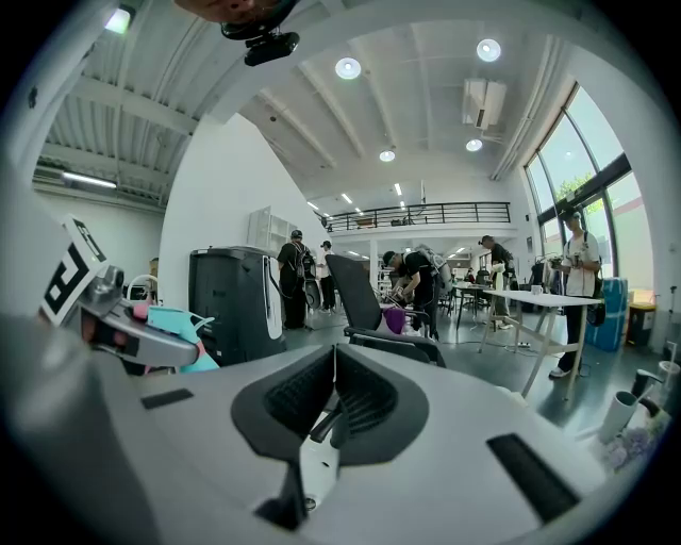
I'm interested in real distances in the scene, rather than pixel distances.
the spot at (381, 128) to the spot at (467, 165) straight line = 357 cm
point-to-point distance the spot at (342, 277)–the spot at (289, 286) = 177 cm
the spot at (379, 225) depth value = 683 cm
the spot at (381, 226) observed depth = 680 cm
